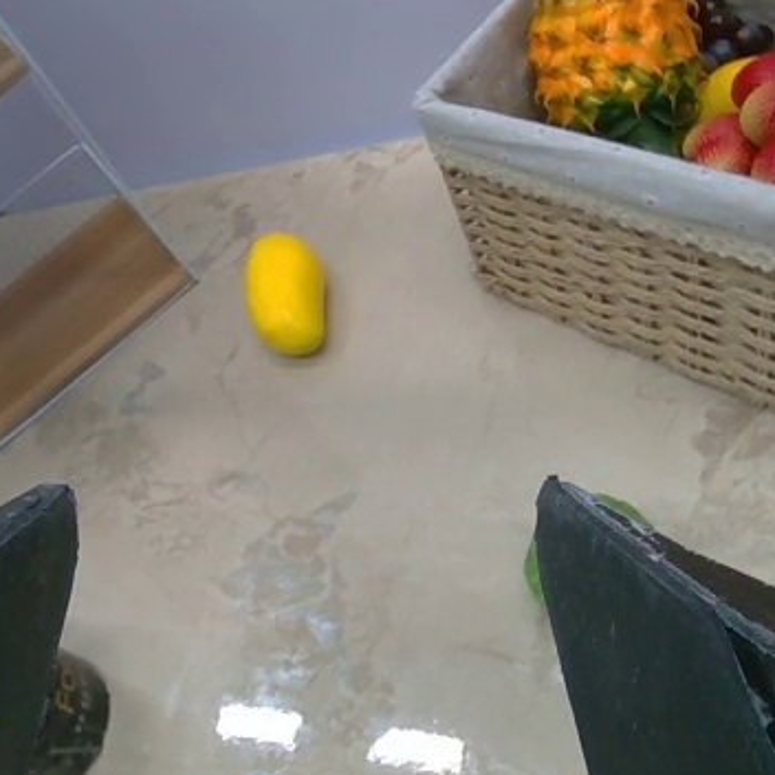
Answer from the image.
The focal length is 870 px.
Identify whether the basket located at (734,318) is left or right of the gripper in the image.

Right.

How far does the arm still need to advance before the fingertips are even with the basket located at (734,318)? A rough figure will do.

25cm.

